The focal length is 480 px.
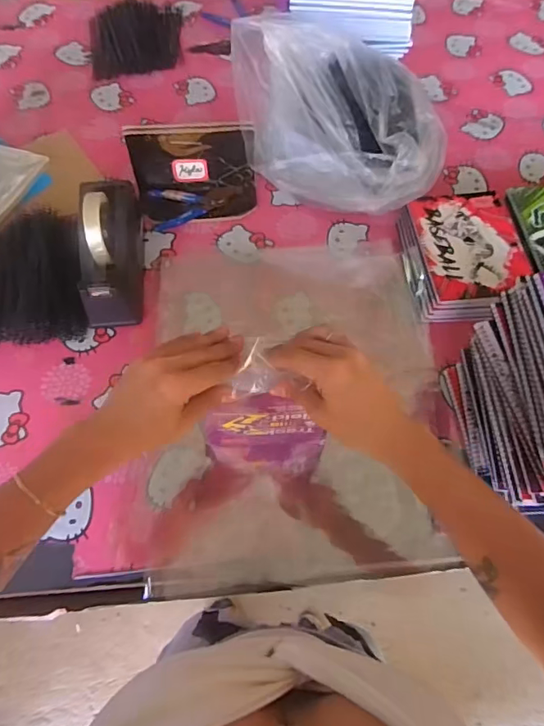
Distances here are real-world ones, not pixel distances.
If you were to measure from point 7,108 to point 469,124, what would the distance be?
2.955ft

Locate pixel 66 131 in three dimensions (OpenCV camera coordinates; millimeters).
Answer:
(-392, -442, 918)

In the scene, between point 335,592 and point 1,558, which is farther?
point 335,592

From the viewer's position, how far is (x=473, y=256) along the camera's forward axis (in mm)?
722

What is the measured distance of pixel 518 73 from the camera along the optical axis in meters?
1.002

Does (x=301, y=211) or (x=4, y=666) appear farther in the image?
(x=4, y=666)

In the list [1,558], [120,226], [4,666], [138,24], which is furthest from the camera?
[4,666]

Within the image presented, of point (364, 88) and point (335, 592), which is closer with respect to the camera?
point (364, 88)

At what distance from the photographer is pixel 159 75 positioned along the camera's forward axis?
97.4cm

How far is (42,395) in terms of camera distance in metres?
0.657

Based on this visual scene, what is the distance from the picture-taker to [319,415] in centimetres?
41.6

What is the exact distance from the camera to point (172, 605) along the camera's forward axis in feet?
4.514

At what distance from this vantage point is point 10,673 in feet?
4.313

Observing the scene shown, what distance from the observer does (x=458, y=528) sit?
38.7cm

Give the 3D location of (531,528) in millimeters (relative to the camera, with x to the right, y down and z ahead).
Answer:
(206, 132, 382)

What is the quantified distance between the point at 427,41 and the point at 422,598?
1.394 meters

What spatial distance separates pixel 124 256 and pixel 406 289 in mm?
421

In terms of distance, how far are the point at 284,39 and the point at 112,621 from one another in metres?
1.437

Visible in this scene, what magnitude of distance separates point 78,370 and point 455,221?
60.9cm

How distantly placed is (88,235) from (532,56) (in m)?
1.027

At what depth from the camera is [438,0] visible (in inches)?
45.81

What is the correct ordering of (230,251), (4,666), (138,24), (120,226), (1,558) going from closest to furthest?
(1,558) → (120,226) → (230,251) → (138,24) → (4,666)

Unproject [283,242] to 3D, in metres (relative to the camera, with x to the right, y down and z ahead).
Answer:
(0.018, -0.199, 0.791)
